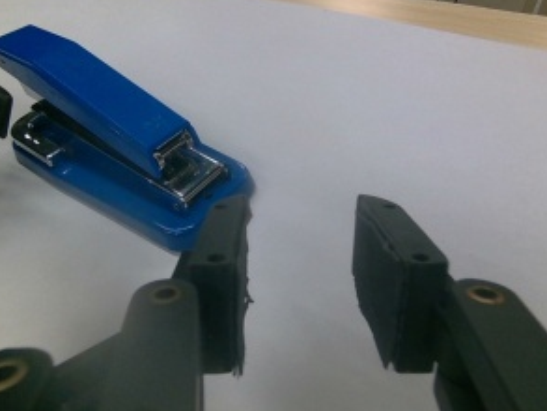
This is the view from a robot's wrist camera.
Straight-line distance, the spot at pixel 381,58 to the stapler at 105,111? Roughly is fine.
about 17 cm
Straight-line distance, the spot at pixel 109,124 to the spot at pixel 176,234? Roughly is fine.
about 5 cm
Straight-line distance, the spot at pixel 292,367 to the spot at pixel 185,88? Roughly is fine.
about 18 cm
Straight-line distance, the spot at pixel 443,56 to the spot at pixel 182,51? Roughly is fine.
about 17 cm
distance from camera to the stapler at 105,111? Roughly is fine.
about 16 cm
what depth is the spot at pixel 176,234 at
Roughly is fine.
about 16 cm
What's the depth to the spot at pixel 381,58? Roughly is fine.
about 25 cm
